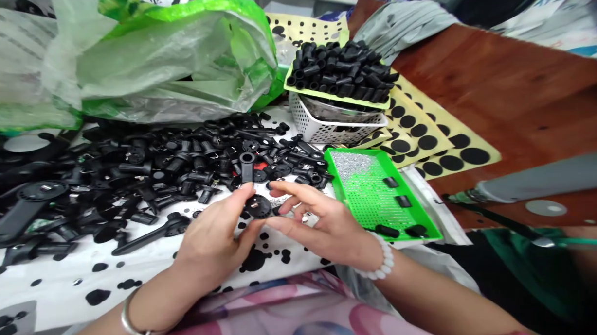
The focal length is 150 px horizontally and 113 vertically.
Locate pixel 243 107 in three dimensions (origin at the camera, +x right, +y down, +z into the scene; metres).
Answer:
(-0.124, -0.179, 0.326)

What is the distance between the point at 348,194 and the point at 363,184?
0.178ft

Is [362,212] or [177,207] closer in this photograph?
[177,207]

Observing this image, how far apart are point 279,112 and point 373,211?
0.41 m

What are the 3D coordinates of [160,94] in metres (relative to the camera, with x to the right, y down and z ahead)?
(-0.225, -0.159, 0.216)

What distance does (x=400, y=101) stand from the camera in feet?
1.26

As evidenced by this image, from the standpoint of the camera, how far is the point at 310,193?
0.16 m

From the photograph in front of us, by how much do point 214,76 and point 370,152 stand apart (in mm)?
420

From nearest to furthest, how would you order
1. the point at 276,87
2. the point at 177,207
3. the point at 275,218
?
the point at 275,218 → the point at 177,207 → the point at 276,87

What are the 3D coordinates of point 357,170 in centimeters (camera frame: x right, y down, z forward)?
(13.0, 1.0, 36.9)

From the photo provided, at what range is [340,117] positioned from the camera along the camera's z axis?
34.9cm

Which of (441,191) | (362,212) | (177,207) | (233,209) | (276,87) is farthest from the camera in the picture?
(276,87)

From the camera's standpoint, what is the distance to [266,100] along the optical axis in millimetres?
393

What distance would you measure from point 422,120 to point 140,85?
48.8cm

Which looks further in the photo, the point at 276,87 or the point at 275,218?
the point at 276,87

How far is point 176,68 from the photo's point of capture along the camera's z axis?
178 millimetres

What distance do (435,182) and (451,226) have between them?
0.354 ft

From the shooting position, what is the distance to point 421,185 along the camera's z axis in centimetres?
36.2

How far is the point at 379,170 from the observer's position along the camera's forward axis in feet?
1.29

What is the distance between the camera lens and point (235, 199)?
13.4 centimetres

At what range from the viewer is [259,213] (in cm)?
18.0

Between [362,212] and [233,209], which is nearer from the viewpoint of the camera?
[233,209]

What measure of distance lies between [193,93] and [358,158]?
1.370 feet
